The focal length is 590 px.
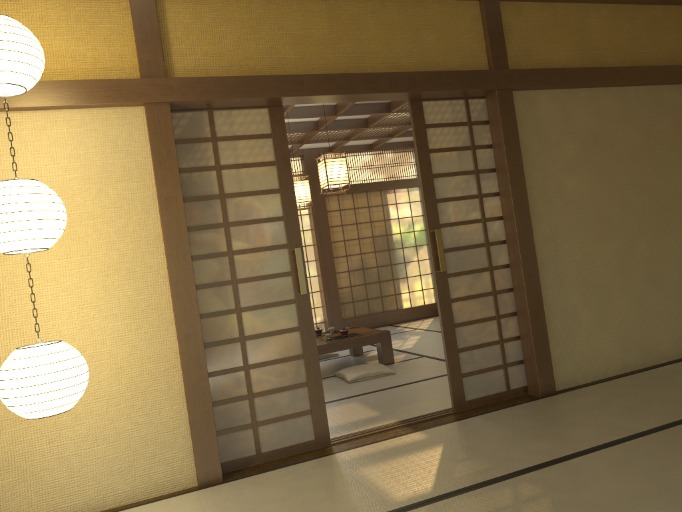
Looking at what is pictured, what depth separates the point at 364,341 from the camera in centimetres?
620

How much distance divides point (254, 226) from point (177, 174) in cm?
59

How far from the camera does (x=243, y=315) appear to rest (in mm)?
3704

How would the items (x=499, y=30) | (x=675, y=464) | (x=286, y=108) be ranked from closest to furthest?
(x=675, y=464)
(x=499, y=30)
(x=286, y=108)

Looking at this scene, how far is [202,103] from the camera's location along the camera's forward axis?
3.56 m

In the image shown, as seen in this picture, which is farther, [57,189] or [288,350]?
[288,350]

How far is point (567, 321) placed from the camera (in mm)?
4411

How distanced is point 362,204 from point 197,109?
6173 mm

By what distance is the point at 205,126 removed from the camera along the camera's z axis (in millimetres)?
3690

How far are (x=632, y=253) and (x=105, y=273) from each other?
387 cm

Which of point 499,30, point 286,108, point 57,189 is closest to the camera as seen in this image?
point 57,189

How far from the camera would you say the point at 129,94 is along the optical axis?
132 inches

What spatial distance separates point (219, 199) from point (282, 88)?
79 centimetres

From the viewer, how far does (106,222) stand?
10.9ft

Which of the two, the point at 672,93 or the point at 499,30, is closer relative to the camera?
the point at 499,30

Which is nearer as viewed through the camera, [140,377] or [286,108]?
[140,377]

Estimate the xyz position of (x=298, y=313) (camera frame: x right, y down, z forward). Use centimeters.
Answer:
(-28, 37, 382)

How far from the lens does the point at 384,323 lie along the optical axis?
968 cm

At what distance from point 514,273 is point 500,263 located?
125 millimetres

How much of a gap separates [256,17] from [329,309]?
608 centimetres

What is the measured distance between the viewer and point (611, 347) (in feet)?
14.9

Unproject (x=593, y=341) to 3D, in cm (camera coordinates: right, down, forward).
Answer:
(192, 64, 448)

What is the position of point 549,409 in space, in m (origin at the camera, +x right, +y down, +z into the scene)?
(1.37, 1.01, 3.90)
